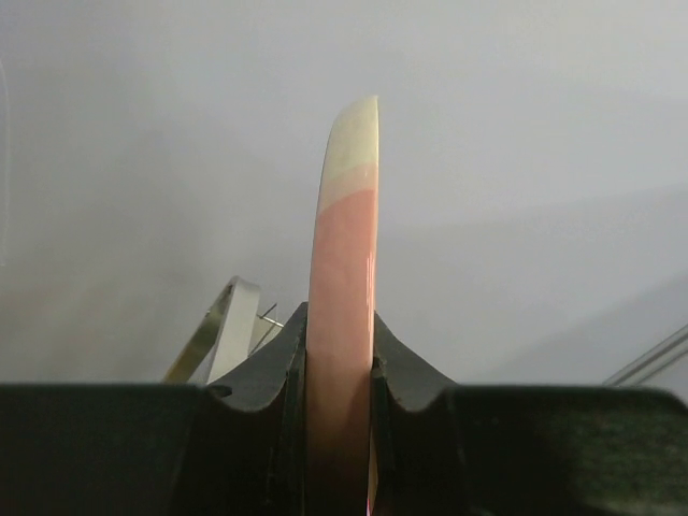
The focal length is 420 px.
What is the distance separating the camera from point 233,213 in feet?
1.372

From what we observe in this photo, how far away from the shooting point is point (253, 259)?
0.458 m

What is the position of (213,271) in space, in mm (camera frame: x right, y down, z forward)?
(-144, 10, 456)

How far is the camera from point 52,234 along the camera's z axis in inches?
15.54

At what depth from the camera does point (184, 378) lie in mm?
415

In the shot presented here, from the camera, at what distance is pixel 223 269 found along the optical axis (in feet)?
1.498

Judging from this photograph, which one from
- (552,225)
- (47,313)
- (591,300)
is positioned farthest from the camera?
(591,300)

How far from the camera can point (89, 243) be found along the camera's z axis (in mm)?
408

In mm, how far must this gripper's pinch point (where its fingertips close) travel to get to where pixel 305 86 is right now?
271

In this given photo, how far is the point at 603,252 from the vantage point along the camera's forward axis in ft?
1.834

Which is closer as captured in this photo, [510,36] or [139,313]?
[510,36]

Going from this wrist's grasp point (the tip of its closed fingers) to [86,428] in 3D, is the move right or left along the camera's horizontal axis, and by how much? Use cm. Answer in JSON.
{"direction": "left", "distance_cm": 1.8}

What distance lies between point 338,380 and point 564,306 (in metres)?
0.623

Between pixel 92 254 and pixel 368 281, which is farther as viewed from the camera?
pixel 92 254

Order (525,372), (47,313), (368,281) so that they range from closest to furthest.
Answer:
(368,281) → (47,313) → (525,372)

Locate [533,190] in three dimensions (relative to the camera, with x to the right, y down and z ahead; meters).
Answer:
(0.212, -0.080, 0.471)

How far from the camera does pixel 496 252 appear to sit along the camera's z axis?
522mm

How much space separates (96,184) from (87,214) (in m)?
0.034

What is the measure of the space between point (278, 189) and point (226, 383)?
0.348 metres

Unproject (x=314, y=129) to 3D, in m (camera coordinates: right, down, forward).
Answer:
(-0.028, -0.121, 0.382)

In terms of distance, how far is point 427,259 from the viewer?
1.667ft

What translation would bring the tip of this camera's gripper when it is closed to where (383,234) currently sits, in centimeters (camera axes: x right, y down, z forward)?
(4.4, -5.0, 32.2)

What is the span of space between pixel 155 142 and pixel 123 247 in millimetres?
121

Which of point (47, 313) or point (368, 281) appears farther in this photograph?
point (47, 313)

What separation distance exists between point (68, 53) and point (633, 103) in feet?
1.686

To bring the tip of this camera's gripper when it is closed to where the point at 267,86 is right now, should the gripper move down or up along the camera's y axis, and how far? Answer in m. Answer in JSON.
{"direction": "up", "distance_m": 0.167}

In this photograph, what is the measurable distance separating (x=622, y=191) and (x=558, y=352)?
30.9 centimetres
